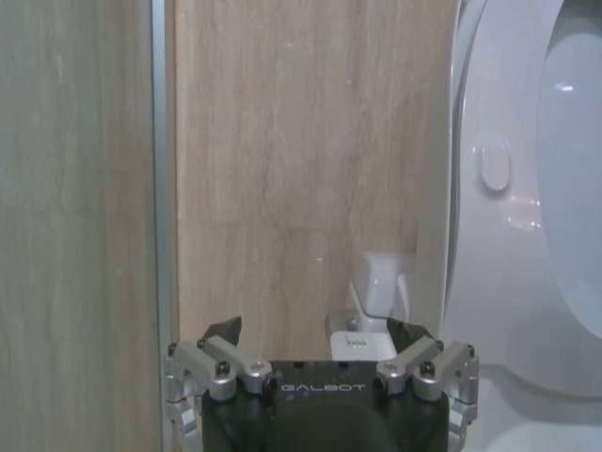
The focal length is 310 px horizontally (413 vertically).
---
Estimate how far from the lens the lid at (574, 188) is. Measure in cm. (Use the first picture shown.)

36.6

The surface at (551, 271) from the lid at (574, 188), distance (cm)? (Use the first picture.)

12.3

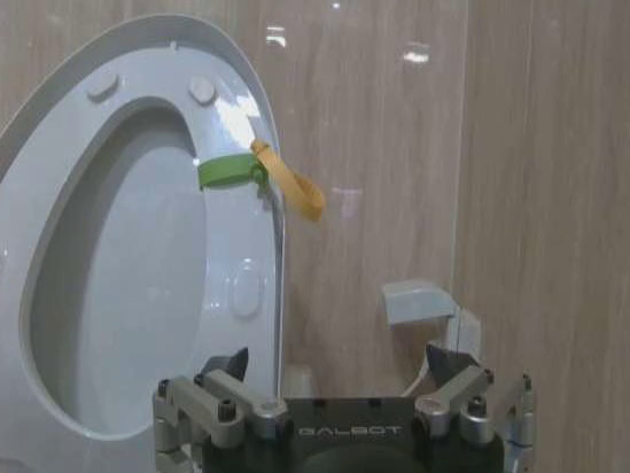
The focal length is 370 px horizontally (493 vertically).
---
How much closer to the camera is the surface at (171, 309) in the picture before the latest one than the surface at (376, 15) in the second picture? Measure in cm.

11.1

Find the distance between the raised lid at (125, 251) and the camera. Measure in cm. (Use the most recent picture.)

46.9

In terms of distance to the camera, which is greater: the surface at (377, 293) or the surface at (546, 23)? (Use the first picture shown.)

surface at (377, 293)

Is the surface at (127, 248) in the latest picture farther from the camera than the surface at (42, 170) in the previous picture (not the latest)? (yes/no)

no

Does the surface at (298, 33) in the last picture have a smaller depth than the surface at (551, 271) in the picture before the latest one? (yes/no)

no

